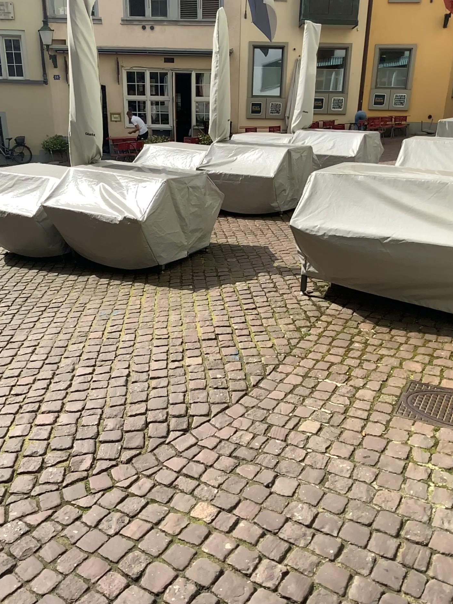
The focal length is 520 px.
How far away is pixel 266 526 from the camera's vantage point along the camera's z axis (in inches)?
74.7

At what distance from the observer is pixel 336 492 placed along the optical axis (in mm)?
2040

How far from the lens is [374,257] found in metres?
3.39

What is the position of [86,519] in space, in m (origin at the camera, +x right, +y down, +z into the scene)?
(-0.54, 0.84, 1.99)

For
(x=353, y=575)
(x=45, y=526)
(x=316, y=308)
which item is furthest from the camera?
(x=316, y=308)

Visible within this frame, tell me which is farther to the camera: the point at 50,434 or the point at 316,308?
the point at 316,308

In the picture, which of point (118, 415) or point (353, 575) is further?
point (118, 415)

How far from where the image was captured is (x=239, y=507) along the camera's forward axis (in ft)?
6.56

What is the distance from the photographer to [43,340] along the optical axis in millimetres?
3573

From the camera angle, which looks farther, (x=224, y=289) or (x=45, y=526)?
(x=224, y=289)

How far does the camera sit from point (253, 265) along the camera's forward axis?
4.85 m

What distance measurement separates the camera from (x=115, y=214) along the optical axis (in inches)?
181

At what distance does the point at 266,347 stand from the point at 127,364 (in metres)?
0.86

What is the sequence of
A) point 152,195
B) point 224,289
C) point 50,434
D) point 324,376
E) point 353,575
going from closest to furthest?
point 353,575, point 50,434, point 324,376, point 224,289, point 152,195

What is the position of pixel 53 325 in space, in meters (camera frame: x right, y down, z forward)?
(-1.28, 0.18, 3.81)

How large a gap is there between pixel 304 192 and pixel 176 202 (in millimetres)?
1503

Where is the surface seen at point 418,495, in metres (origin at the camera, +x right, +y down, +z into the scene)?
(0.73, 0.74, 1.99)

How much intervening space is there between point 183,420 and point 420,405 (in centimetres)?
117

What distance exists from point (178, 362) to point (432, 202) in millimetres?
1940

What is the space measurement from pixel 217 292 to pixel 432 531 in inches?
106

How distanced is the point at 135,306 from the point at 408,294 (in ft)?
6.68

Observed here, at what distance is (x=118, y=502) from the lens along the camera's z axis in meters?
2.07

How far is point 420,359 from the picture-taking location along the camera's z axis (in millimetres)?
3003
